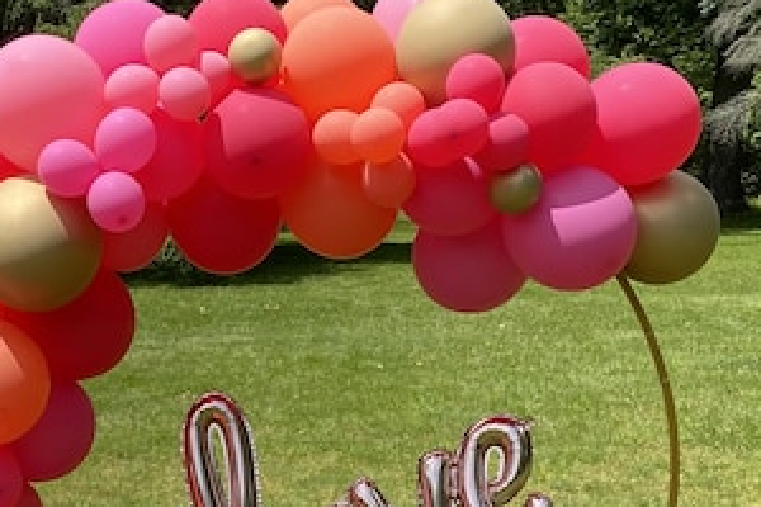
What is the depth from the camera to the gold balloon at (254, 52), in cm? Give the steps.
Edges: (254, 27), (254, 84)
True size parallel to the image plane ≈ 14.6 cm
Apparent size = 84 - 27 = 57 px
Focal length ≈ 1450 px
Distance from the camera = focal length * true size / apparent size = 1450 * 14.6 / 57 = 371.4 cm
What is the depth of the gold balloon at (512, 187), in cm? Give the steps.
Edges: (488, 190), (543, 189)
True size parallel to the image plane ≈ 14.1 cm
Apparent size = sqrt((543 - 488)^2 + (190 - 189)^2) = 55 px
Distance from the camera = focal length * true size / apparent size = 1450 * 14.1 / 55 = 371.7 cm
